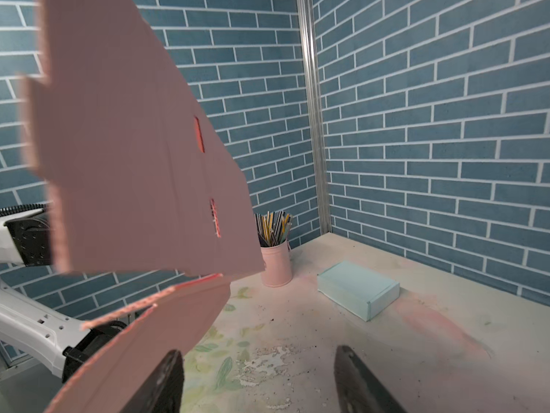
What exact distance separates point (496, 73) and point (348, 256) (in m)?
0.51

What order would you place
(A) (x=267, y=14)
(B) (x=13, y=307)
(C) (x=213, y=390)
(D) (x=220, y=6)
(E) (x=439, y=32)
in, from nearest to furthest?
(B) (x=13, y=307), (C) (x=213, y=390), (E) (x=439, y=32), (D) (x=220, y=6), (A) (x=267, y=14)

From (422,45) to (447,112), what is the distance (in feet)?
0.49

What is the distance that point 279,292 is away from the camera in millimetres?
663

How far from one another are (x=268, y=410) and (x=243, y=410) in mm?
41

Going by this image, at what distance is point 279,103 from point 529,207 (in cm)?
65.7

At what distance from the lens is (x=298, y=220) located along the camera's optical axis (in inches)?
37.85

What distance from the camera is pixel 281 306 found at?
611mm

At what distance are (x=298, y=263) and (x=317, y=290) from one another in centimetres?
15.2

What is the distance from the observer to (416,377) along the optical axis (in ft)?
1.34

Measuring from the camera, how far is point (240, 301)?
0.65 m

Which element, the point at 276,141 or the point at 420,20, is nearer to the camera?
the point at 420,20

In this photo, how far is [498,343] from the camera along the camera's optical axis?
450 mm

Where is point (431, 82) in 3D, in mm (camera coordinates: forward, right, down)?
(609, 352, -263)

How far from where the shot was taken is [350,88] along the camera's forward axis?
785mm

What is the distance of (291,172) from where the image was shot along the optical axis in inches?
35.91

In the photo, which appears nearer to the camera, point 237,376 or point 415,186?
point 237,376

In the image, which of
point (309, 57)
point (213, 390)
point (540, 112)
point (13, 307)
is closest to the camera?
point (13, 307)

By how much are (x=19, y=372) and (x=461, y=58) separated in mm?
1161

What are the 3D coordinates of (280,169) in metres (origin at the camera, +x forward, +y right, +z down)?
(0.885, 0.018, -0.118)

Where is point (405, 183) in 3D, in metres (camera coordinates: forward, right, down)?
(0.721, 0.357, -0.058)

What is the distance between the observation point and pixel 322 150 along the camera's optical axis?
0.94 meters

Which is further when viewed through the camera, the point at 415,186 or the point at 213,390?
the point at 415,186
